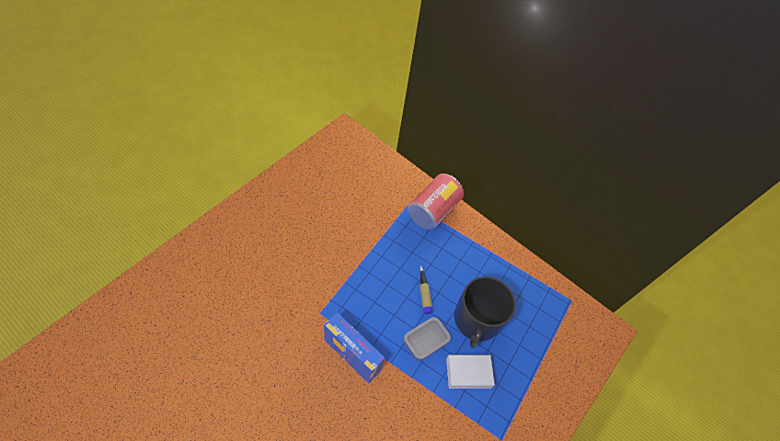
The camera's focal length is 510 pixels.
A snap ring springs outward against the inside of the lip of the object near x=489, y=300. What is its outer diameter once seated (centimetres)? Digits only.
9
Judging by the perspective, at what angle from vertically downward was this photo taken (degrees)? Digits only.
32
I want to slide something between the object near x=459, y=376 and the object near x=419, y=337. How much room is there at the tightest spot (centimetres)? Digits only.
2
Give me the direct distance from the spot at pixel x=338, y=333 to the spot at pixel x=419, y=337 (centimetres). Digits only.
17
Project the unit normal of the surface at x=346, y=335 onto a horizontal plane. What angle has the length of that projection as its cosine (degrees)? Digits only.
90
